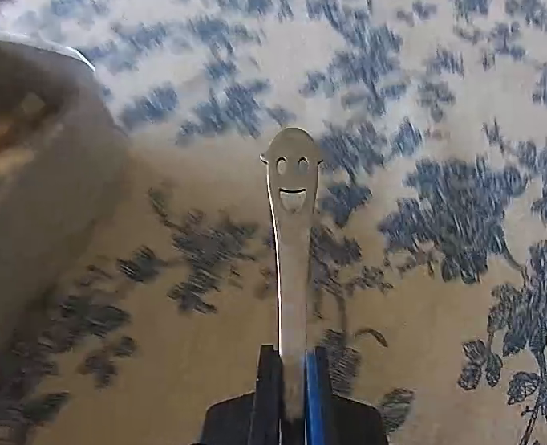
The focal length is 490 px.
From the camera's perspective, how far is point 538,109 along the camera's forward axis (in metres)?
0.224

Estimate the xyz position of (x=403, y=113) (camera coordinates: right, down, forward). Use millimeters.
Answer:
(61, -52, 225)

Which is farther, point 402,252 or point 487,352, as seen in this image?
point 402,252

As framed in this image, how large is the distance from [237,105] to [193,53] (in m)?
0.055

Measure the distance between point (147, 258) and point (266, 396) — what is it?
10.5 cm

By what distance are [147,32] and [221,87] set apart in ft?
0.263

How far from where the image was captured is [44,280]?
0.180 meters

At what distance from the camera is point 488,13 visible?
279 mm

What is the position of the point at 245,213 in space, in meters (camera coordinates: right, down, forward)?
(-0.011, -0.004, 0.198)

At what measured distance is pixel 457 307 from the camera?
0.550 ft

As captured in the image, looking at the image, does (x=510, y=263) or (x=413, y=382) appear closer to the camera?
(x=413, y=382)

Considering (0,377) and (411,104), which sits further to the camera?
(411,104)

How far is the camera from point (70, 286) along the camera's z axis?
0.184 m

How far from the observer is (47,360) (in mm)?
166

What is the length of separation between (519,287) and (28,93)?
0.241 meters

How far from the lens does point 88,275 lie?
18.6 cm

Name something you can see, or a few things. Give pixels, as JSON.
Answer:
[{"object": "steel spoon", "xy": [291, 255]}]

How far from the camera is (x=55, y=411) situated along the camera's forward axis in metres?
0.155
